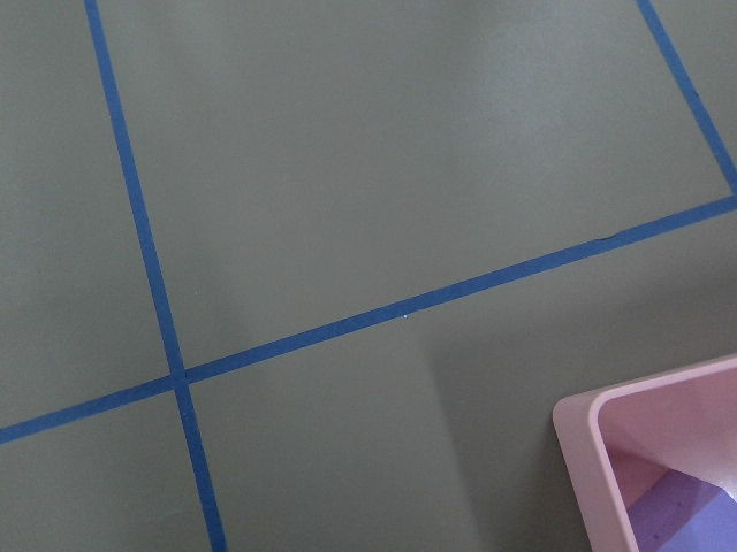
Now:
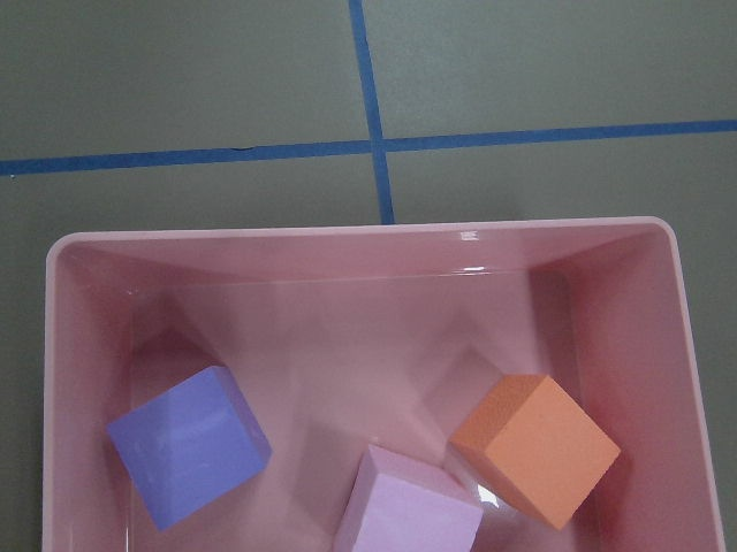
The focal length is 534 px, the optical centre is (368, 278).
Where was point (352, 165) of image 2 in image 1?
[723, 226]
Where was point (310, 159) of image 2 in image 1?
[677, 231]
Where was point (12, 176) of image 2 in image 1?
[403, 317]
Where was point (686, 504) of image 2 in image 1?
out of view
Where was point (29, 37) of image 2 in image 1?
[376, 179]
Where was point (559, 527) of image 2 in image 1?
out of view
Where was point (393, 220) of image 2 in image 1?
out of view
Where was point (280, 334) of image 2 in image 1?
[706, 422]
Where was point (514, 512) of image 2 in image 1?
out of view
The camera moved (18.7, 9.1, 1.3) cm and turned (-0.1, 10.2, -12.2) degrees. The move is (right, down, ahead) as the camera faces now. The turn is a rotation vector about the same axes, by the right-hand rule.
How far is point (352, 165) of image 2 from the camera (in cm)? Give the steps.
Same point in image 1: (723, 226)
Lens distortion: small
With the camera's turn undone = (723, 226) rotated by (0.1, -10.2, 12.2) degrees = (602, 290)
Disparity in x = 602 - 352 = 250 px
Pixels from centre = 602 - 368 = 234 px
Depth = (focal length · move right - pixels from centre · move ahead) / disparity = (534 · 18.7 - 234 · 1.3) / 250 = (9985.8 - 304.2) / 250 = 9681.6 / 250 = 38.7 cm
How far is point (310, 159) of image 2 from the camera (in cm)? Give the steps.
Same point in image 1: (677, 231)
Lens distortion: small
With the camera's turn undone = (677, 231) rotated by (0.1, -10.2, 12.2) degrees = (564, 285)
Disparity in x = 564 - 310 = 254 px
Pixels from centre = 564 - 368 = 196 px
Depth = (focal length · move right - pixels from centre · move ahead) / disparity = (534 · 18.7 - 196 · 1.3) / 254 = (9985.8 - 254.8) / 254 = 9731 / 254 = 38.3 cm
